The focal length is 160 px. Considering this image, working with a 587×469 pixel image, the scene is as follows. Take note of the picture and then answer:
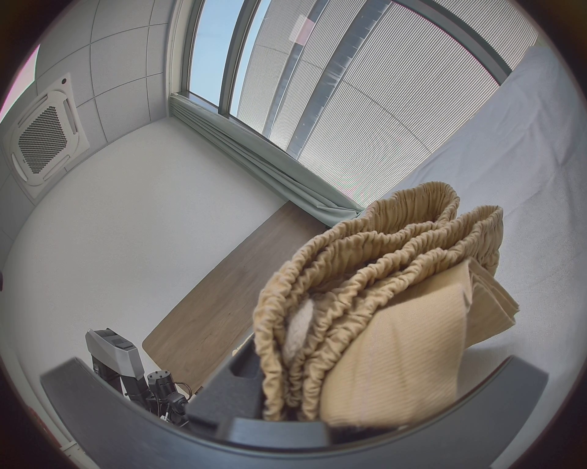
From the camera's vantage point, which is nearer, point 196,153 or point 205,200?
point 205,200

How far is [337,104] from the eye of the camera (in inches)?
31.32

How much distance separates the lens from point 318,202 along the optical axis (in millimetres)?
1158

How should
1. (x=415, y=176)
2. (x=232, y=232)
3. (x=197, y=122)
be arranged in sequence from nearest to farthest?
(x=415, y=176) < (x=232, y=232) < (x=197, y=122)

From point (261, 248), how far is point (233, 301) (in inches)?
15.54

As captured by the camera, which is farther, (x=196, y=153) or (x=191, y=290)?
(x=196, y=153)

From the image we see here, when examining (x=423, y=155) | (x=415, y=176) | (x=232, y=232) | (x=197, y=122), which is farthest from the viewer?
(x=197, y=122)

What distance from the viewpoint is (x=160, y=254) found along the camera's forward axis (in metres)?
0.83

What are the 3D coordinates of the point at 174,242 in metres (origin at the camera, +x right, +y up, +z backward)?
(-0.788, -0.053, -0.900)

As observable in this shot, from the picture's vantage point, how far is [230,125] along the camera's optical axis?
3.780 ft

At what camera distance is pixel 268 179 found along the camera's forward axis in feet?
4.06

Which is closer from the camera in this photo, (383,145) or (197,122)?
(383,145)

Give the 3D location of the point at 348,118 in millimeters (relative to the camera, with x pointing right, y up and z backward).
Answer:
(345, 725, -817)

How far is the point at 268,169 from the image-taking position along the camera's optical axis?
1197mm

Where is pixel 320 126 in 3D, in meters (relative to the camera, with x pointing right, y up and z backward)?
(0.186, 0.738, -0.942)

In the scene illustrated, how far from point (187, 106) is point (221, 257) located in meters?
1.69

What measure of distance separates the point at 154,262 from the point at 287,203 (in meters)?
1.08

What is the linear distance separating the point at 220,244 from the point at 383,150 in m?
1.21

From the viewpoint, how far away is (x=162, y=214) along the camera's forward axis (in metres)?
0.95

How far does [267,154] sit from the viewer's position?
1.15 metres

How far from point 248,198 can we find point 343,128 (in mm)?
886

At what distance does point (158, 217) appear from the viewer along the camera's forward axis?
93.4 centimetres

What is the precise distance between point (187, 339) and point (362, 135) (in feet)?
5.10
